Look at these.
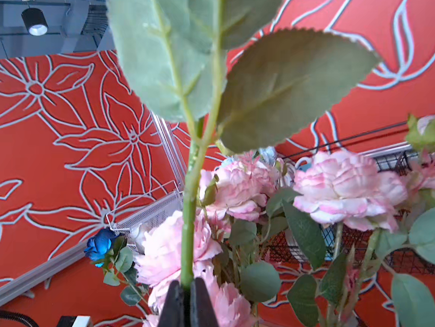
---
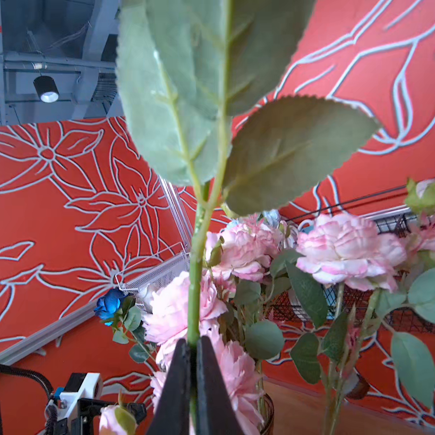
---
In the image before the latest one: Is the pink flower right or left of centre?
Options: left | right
right
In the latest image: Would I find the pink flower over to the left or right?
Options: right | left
right
